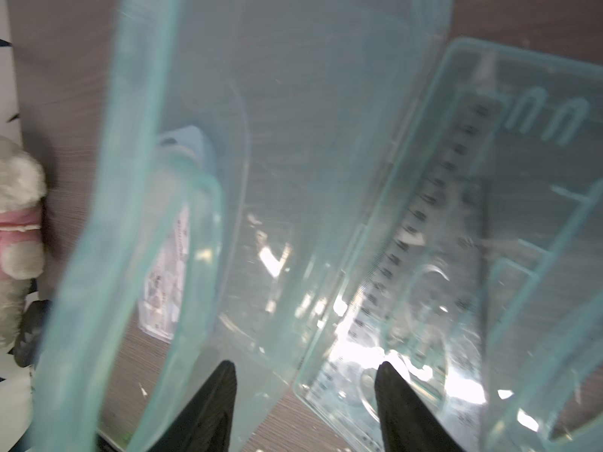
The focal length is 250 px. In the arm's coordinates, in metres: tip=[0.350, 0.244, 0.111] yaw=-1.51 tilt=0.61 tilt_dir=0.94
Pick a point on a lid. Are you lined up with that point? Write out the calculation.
Lid: at (512, 287)
Spot straight below the gripper: (379, 293)
Offset right in the image ≈ 0.075 m
Offset up in the image ≈ 0.015 m
Image right, in the arm's axes = (cos(yaw), sin(yaw)) = (cos(-1.51), sin(-1.51)) = (0.061, -0.998)
Image up, in the arm's axes = (-sin(yaw), cos(yaw)) = (0.998, 0.061)
Move = offset right × image right + offset up × image up = 0.075 × (0.061, -0.998) + 0.015 × (0.998, 0.061) = (0.020, -0.074) m
Goal = tip + move = (0.350, 0.244) + (0.020, -0.074) = (0.370, 0.170) m
Length of the move = √(0.020² + (-0.074)²) = 0.077 m
Lined up (within 0.02 m)? 0.077 ≥ 0.02, so no
